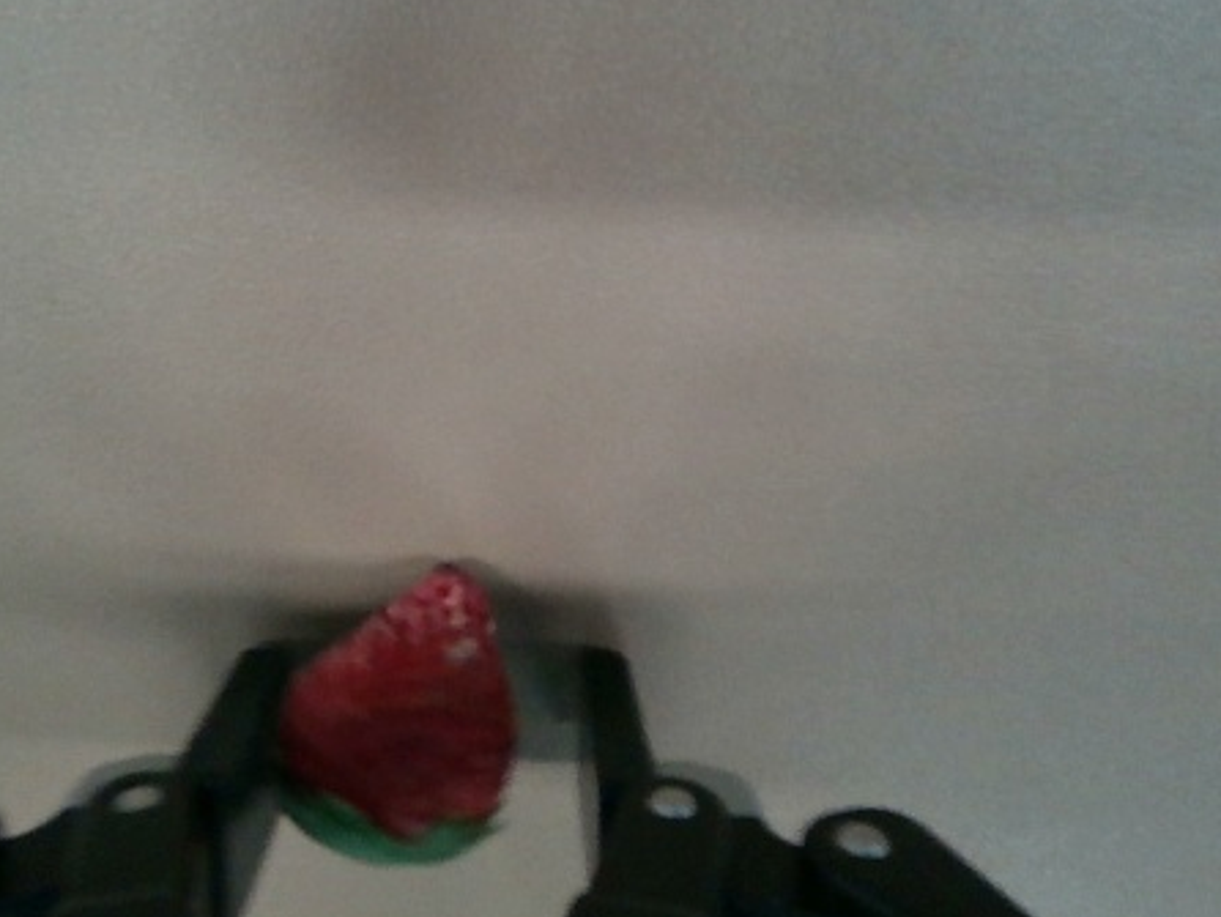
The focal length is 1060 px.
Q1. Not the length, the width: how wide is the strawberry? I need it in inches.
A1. 1.2 in

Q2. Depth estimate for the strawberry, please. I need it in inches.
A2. 5.2 in

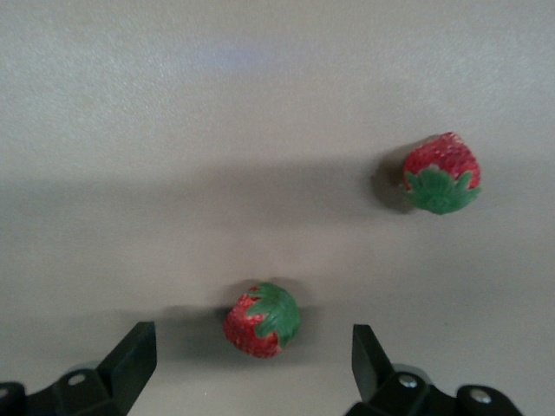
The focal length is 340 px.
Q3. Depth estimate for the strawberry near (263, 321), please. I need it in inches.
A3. 5.6 in

